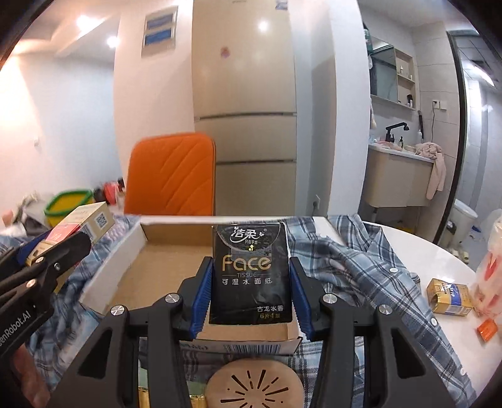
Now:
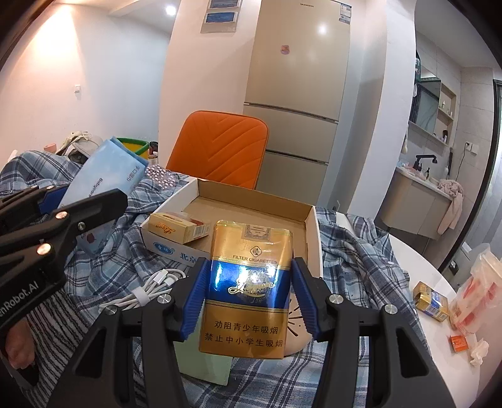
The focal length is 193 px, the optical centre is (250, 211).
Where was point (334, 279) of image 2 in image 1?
hidden
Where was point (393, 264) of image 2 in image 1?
[397, 271]
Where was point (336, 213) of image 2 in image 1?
[314, 220]
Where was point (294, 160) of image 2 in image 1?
[259, 166]
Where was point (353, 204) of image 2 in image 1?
[333, 194]
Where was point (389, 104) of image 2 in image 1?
[346, 83]
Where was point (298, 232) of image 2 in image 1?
hidden
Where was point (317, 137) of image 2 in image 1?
[278, 136]
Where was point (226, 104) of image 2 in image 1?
[180, 124]
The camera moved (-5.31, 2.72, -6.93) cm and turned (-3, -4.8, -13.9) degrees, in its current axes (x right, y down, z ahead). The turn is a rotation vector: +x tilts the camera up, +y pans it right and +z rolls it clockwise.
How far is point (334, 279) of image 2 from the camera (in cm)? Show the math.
In image 1: hidden, so can't triangulate
Depth by eye: about 25.2 cm
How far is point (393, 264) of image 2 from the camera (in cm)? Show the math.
In image 1: (397, 271)
Lens distortion: too large to triangulate
Depth by eye: about 25.2 cm
